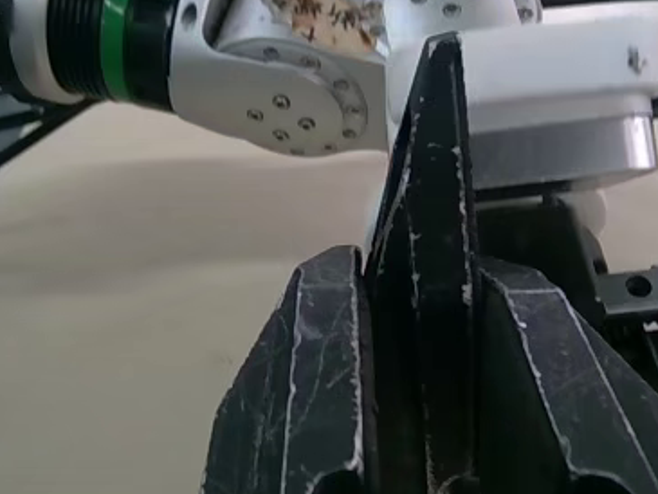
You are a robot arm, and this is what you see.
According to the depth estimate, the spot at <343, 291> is 7.7 centimetres from the camera.
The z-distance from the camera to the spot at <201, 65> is 22.5 centimetres.
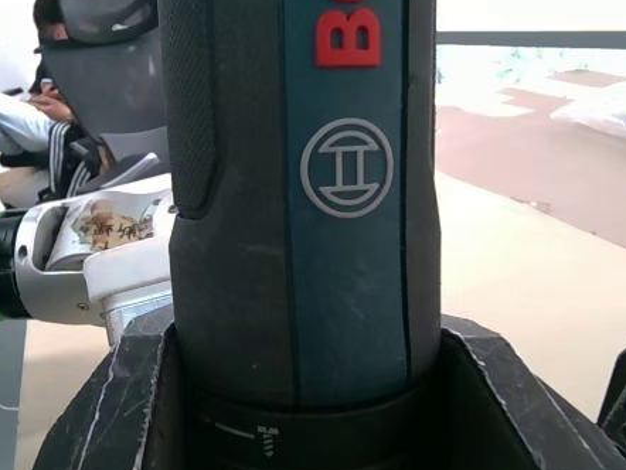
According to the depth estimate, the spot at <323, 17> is 6.2 centimetres from the camera.
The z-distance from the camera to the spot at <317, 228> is 6.5 centimetres.
